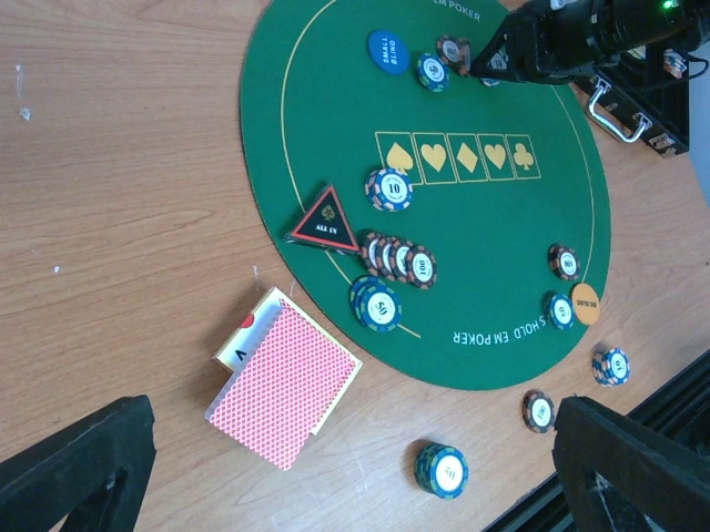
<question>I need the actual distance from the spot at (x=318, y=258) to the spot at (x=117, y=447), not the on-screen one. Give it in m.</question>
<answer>Around 0.282 m</answer>
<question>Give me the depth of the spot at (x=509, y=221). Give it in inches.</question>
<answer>Around 18.7 in</answer>
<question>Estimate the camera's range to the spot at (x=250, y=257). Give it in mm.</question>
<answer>Around 335 mm</answer>
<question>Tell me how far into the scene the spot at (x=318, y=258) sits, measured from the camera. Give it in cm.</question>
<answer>Around 36.0 cm</answer>
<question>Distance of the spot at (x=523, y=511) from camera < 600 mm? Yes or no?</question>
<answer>Yes</answer>
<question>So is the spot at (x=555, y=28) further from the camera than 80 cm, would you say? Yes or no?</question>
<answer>No</answer>
